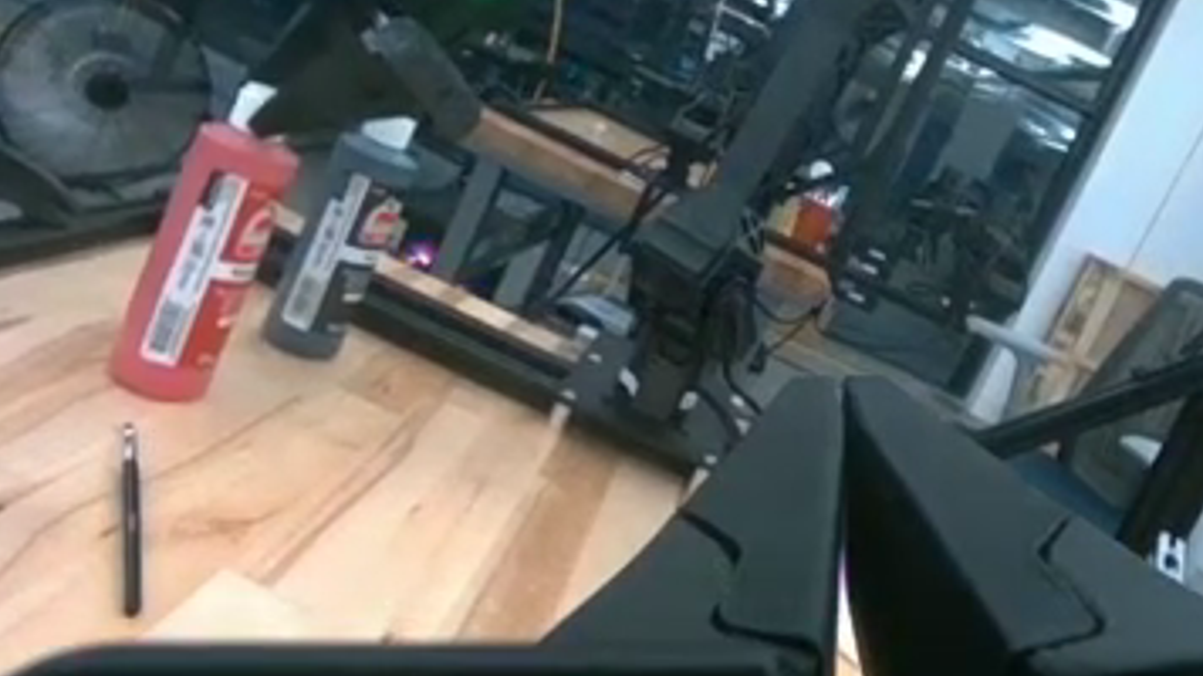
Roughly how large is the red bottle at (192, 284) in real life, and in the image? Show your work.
Actual size ≈ 14.2 cm
Edges: (149, 393), (252, 136)
Apparent size = √((252 − 149)² + (393 − 136)²) = 277 px
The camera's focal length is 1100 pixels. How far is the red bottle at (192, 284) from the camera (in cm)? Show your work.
Depth = focal length × actual size / apparent size = 1100 × 14.2 / 277 = 56.4 cm
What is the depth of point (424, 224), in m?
2.617
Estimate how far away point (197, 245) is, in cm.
53.7
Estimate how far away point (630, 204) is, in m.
1.990
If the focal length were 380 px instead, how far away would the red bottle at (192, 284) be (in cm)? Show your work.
Depth = focal length × actual size / apparent size = 380 × 14.2 / 277 = 19.5 cm
